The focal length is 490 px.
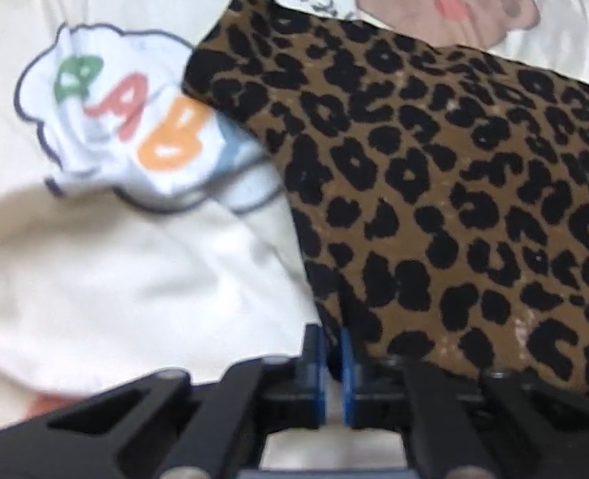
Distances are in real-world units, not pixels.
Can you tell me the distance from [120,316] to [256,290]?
0.06 m

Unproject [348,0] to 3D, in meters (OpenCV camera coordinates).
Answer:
(0.034, -0.159, 0.292)

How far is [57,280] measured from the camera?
177 mm

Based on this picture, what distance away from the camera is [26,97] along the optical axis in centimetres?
21.0

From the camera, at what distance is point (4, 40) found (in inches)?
8.79

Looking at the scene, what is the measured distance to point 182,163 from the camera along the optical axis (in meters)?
0.21

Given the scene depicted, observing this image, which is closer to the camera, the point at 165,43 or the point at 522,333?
the point at 522,333

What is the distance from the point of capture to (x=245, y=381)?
0.09m

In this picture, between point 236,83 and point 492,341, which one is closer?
point 492,341

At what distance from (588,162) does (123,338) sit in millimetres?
242

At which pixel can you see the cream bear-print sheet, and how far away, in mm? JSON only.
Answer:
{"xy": [6, 273], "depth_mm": 172}

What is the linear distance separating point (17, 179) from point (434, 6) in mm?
295

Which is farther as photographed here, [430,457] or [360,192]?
[360,192]

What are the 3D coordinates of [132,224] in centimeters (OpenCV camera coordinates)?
(-6.8, -0.6, 19.4)

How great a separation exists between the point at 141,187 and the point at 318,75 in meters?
0.10

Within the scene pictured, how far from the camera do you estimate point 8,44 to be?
22.3 cm

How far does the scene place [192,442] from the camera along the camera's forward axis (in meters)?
0.07

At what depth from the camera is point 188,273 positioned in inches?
7.53
